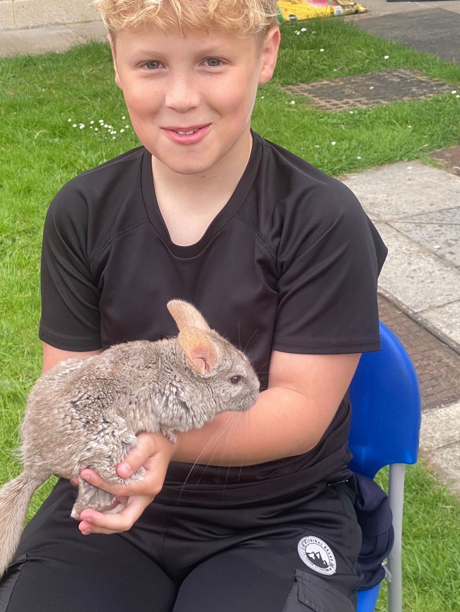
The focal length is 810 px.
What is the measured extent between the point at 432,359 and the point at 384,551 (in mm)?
1975

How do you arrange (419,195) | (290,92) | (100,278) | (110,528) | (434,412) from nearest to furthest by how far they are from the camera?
(110,528), (100,278), (434,412), (419,195), (290,92)

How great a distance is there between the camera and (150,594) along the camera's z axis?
1.79m

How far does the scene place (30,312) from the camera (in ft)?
14.2

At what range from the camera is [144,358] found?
1.90m

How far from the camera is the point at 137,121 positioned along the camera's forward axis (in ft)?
6.31

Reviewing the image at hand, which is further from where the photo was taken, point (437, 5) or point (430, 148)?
point (437, 5)

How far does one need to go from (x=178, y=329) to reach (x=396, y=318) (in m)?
2.28

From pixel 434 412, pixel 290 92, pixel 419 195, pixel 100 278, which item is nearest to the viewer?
pixel 100 278

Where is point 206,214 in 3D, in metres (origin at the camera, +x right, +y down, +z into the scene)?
(-0.06, -0.23, 2.03)

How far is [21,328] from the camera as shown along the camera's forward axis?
13.8 feet

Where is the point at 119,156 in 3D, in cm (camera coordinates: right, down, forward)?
(-31, -42, 230)

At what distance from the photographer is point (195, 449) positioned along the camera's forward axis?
1.89 metres

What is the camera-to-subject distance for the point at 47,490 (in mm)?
3098

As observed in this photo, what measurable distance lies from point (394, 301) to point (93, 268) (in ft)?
8.28

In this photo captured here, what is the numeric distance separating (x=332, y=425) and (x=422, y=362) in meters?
1.88

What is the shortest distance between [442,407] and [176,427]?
1.89 meters

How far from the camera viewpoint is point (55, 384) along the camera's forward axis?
189cm

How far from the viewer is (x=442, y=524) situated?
2.90 metres

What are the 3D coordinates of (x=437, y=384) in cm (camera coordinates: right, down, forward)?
(94, 36, 361)

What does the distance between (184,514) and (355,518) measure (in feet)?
1.35

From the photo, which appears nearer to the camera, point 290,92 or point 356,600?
point 356,600

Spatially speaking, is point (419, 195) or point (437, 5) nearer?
point (419, 195)
